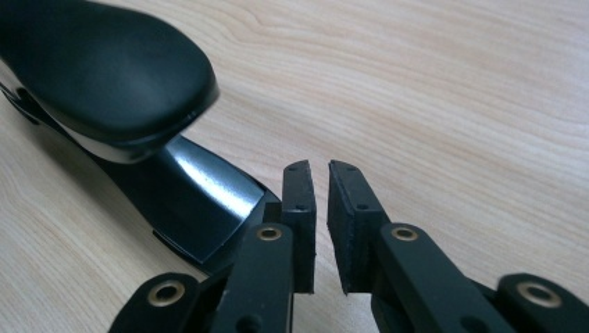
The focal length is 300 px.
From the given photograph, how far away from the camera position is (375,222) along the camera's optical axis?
0.072 meters

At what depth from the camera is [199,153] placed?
0.158 m

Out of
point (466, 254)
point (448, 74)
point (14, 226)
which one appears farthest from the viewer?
point (448, 74)

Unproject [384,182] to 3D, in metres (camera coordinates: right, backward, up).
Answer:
(0.047, -0.157, -0.009)

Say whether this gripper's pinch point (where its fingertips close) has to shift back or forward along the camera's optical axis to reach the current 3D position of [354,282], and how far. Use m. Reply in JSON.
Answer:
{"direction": "back", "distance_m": 0.037}

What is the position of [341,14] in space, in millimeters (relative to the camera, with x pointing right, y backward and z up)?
(38, -241, 122)

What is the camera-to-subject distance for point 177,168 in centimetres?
15.3

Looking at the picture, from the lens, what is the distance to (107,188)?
0.170 metres

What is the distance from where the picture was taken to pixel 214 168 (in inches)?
5.97

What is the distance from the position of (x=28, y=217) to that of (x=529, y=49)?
324mm

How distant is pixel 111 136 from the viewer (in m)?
0.091

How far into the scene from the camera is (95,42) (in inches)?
4.01

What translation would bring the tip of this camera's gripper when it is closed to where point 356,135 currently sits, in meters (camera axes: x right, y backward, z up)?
(0.027, -0.063, 0.024)

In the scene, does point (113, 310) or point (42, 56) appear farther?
point (113, 310)

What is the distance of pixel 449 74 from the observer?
19.5 centimetres

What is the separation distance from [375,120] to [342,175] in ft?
0.334

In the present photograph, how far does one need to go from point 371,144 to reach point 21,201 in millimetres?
200

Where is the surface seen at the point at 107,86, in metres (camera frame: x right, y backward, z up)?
(-0.059, -0.095, 0.025)

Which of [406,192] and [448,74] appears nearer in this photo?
[406,192]

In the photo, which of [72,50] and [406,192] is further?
[406,192]

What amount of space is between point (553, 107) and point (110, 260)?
25.4 centimetres

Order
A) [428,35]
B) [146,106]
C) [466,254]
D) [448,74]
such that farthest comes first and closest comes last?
[428,35], [448,74], [466,254], [146,106]

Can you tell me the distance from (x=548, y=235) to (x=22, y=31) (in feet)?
0.745

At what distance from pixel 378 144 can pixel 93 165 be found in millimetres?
168

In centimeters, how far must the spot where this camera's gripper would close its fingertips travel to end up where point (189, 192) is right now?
6.8

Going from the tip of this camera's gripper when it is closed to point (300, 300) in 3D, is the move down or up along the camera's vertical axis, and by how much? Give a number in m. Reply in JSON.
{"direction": "down", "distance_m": 0.051}

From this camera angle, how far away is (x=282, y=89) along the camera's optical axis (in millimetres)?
200
